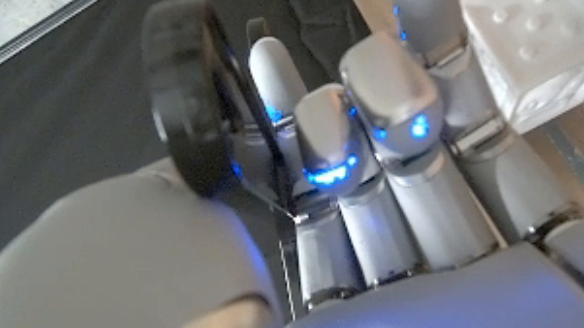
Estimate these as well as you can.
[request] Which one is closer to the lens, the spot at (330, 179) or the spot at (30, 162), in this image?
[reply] spot at (330, 179)
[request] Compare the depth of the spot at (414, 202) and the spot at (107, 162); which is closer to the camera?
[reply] spot at (414, 202)
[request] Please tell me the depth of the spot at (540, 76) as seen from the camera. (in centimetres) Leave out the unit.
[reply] 17.8
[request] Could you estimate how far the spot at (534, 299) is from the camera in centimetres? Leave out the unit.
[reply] 6.1
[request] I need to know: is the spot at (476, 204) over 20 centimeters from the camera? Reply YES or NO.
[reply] NO
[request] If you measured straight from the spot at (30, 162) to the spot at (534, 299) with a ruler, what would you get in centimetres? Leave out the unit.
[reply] 91.2
